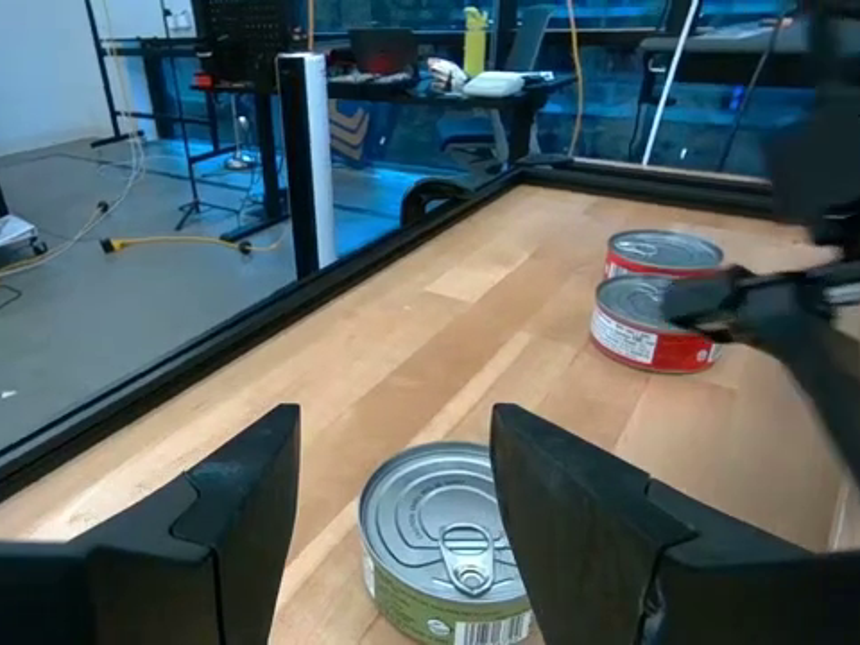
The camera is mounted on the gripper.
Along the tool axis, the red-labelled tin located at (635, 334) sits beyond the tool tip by 0.251 m.
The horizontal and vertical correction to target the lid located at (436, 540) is 0.025 m to the right and 0.100 m down.
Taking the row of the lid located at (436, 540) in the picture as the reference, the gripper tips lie above it.
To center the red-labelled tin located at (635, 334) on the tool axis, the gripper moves 0.173 m to the right and 0.074 m down.
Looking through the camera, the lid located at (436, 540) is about 0.228 m away.
